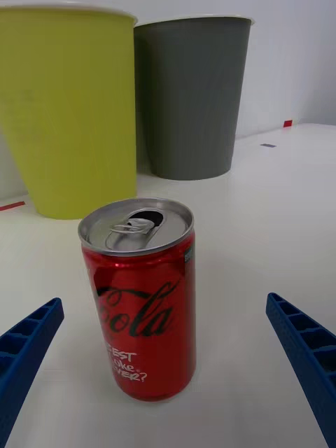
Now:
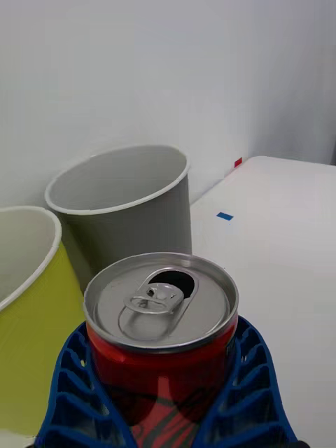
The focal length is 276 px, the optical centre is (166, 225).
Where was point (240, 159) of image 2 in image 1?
[290, 120]
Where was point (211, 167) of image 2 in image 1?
[261, 112]
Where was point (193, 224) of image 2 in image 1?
[236, 147]
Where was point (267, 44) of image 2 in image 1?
out of view
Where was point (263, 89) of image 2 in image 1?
[324, 56]
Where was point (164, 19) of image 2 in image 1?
out of view
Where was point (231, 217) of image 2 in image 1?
[273, 146]
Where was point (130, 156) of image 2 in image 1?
hidden
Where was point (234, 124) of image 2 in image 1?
[290, 79]
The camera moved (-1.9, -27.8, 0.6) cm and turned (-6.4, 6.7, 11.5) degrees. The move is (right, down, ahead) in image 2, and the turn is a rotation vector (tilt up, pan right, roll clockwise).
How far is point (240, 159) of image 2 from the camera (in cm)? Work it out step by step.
Same point in image 1: (290, 120)
Lens distortion: small
Corrected for the turn = (290, 120) rotated by (6.4, -6.7, -11.5) degrees = (232, 68)
Shift in y = 68 - 159 = -91 px
Pixels from centre = 68 - 225 = -157 px
Depth = (focal length * move down - pixels from centre * move ahead) / shift = (276 * (-27.8) - (-157) * 0.6) / (-91) = (-7672.8 - (-94.2)) / (-91) = -7578.6 / (-91) = 83.3 cm
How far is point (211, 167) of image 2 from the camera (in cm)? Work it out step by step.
Same point in image 1: (261, 112)
Lens distortion: small
Corrected for the turn = (261, 112) rotated by (6.4, -6.7, -11.5) degrees = (203, 64)
Shift in y = 64 - 167 = -103 px
Pixels from centre = 64 - 225 = -161 px
Depth = (focal length * move down - pixels from centre * move ahead) / shift = (276 * (-27.8) - (-161) * 0.6) / (-103) = (-7672.8 - (-96.6)) / (-103) = -7576.2 / (-103) = 73.6 cm
